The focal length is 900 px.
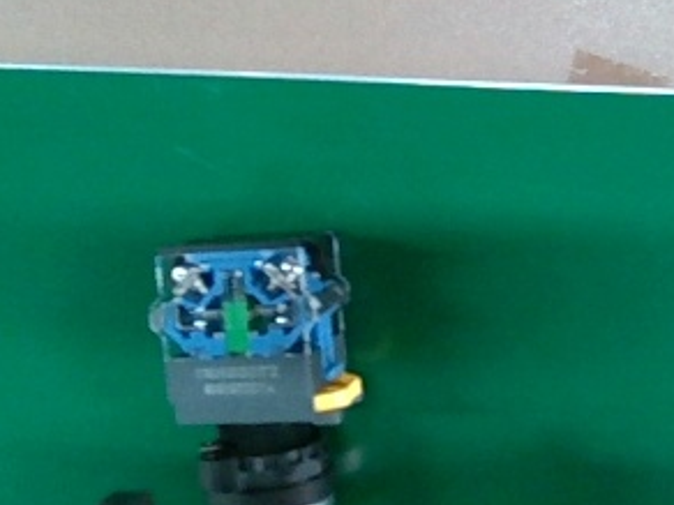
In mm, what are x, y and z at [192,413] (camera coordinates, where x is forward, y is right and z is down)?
(200, -30, 34)

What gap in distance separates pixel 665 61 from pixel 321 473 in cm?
15.5

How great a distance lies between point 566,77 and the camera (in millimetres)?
263

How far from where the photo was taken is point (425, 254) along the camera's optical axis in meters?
0.21

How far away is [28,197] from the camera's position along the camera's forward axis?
23.2 cm

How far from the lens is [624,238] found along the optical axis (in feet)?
0.65

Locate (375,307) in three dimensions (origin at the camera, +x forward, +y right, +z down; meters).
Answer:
(0.215, 0.010, 0.013)

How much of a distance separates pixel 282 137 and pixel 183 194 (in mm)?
28

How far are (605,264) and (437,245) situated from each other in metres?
0.04

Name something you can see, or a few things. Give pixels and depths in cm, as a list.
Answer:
- green-capped button (252, 411): 19.6 cm

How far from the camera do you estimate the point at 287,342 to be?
192 mm

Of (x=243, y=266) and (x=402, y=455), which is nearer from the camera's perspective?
(x=243, y=266)

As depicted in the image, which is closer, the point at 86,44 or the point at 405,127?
the point at 405,127

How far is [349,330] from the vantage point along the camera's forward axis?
217 millimetres

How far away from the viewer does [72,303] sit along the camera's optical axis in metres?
0.23

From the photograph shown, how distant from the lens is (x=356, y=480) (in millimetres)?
224

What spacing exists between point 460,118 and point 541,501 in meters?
0.09

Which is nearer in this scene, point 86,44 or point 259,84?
point 259,84
